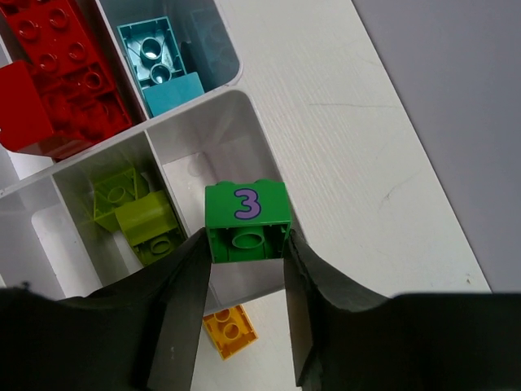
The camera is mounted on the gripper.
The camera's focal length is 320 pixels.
### Is it accurate to tell a viewer of this photo that the dark green lego seen at (147, 220) sits on the left side of the green brick seen at (247, 215)?
yes

### Hauling the dark green lego seen at (147, 220) over to the green brick seen at (247, 215), which side of the dark green lego seen at (147, 220) is the trailing side, left or right?
left

